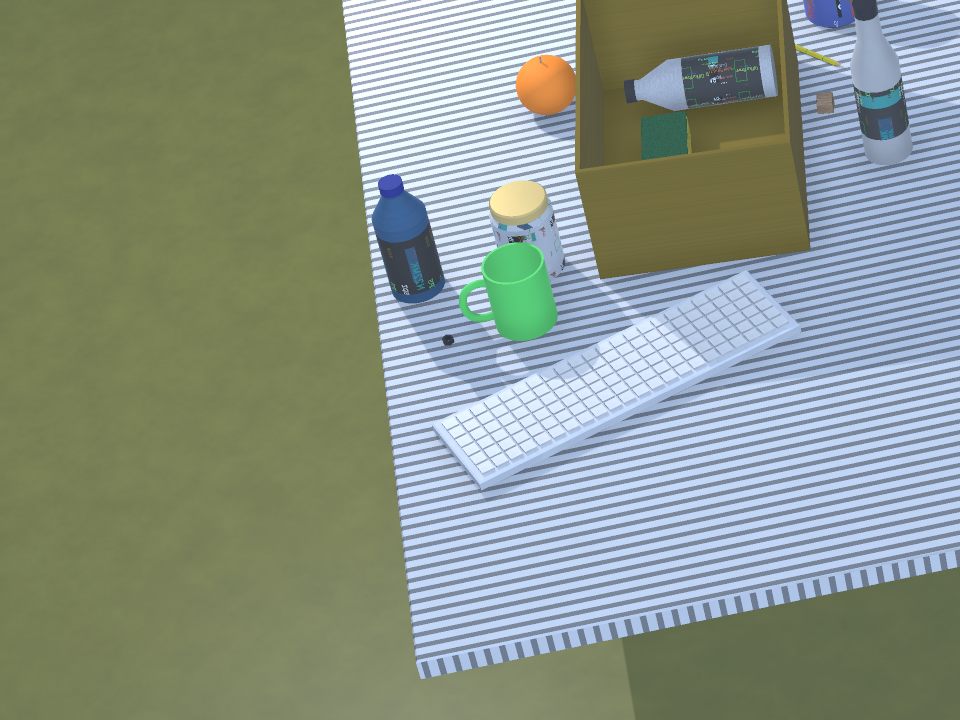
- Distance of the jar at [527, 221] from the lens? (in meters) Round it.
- approx. 4.7 meters
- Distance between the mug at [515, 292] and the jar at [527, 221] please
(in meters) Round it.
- approx. 0.1 meters
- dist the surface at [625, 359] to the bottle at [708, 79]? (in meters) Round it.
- approx. 0.5 meters
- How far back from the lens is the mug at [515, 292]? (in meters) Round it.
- approx. 4.6 meters
